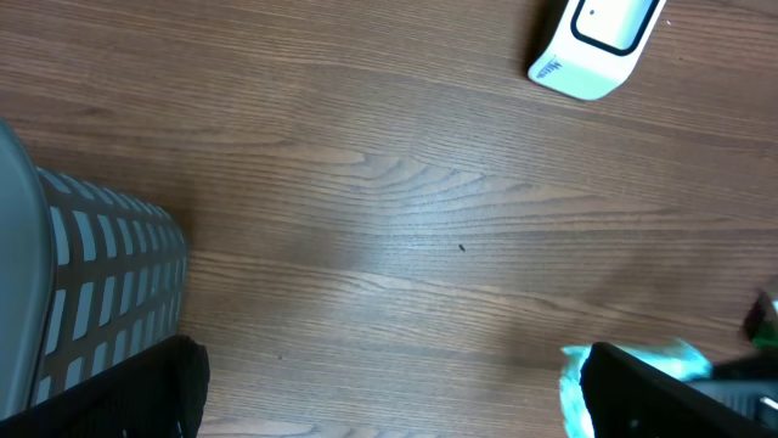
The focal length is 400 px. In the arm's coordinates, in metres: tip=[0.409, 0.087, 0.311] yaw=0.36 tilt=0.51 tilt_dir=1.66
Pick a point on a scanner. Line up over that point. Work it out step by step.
Scanner: at (597, 44)
Going straight down, the gripper lands at: (344, 261)
Offset right in the picture: about 0.234 m
Offset up in the picture: about 0.212 m
Picture right, in the arm's axes = (cos(yaw), sin(yaw)) = (cos(0.36), sin(0.36)) = (0.936, 0.352)
Picture up, in the arm's axes = (-sin(yaw), cos(yaw)) = (-0.352, 0.936)
Move = offset right * picture right + offset up * picture up = 0.234 * (0.936, 0.352) + 0.212 * (-0.352, 0.936) = (0.144, 0.281) m
Target = tip + move = (0.409, 0.087) + (0.144, 0.281) = (0.553, 0.368) m
Length of the move = sqrt(0.144^2 + 0.281^2) = 0.316 m
Lined up to begin with (within 0.02 m)? 0.316 >= 0.02, so no
